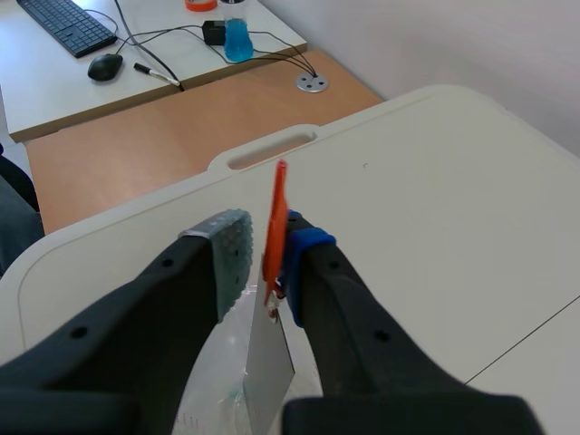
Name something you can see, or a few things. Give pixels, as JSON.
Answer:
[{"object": "thin orange handle", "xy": [275, 218]}]

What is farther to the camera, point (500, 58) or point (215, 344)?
point (500, 58)

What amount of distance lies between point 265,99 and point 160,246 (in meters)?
0.562

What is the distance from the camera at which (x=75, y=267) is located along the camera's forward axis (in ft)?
0.959

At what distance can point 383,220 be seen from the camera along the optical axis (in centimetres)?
32.9

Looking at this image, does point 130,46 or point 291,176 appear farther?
point 130,46

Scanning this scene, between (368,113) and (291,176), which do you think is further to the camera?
(368,113)

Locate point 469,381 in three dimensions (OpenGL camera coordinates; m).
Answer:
(0.124, -0.117, -0.248)

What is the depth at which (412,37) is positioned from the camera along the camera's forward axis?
2.165 ft

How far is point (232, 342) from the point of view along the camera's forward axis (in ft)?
0.862

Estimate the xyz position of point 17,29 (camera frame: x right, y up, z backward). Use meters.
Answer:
(-0.748, 0.502, -0.944)

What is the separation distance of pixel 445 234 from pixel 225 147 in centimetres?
48.9

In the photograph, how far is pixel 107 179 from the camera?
64.7 cm

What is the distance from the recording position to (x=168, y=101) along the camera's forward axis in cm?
77.9

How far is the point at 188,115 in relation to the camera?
0.751m

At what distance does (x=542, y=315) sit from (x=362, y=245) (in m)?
0.150

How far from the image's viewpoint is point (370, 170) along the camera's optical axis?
0.364 m

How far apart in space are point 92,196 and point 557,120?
2.485 feet
